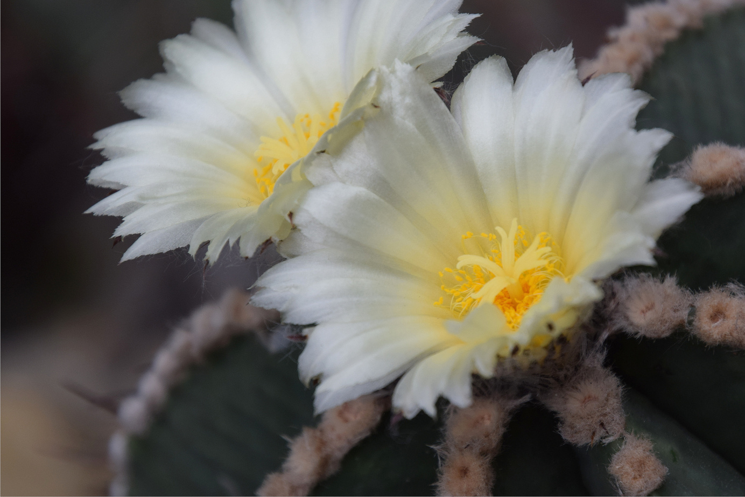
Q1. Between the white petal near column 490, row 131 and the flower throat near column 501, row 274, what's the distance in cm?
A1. ~1.6 centimetres

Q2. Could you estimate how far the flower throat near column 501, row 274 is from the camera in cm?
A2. ~11.5 centimetres

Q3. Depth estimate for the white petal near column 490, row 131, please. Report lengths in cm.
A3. ~11.6 centimetres

